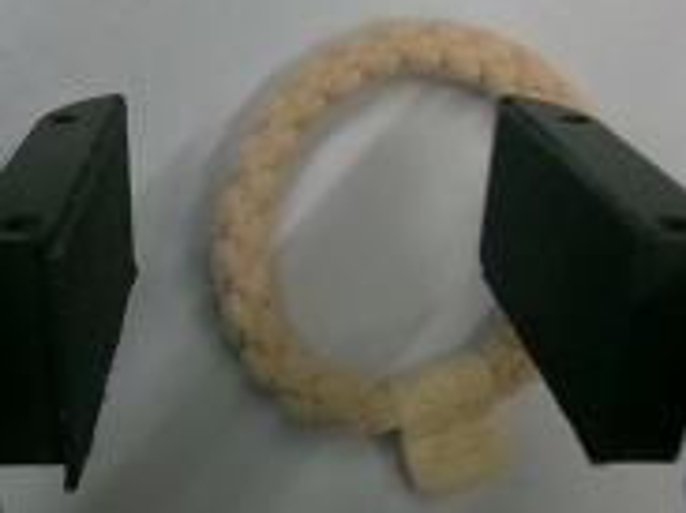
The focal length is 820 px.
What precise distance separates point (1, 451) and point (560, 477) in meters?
0.080

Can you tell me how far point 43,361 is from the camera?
2.77 inches

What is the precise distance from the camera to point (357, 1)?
0.120 meters

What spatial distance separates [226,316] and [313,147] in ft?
0.090

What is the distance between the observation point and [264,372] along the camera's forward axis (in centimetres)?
11.3

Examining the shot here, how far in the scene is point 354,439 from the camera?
11.8cm

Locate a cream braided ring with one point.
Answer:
(245,252)

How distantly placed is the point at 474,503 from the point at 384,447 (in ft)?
0.049

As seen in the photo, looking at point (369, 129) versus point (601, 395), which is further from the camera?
point (369, 129)

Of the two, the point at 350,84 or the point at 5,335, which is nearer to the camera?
the point at 5,335

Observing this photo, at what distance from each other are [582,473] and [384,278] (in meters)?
0.039

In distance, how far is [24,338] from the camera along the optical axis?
0.228 ft

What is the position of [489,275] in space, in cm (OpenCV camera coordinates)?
(1.8, 0.2, 10.5)

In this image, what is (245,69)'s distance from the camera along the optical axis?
11.7cm

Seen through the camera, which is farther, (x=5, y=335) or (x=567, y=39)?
(x=567, y=39)

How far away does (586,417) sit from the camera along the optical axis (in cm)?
8.4

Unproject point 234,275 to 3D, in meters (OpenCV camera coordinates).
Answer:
(-0.015, 0.003, 0.113)

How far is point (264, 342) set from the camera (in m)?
0.113
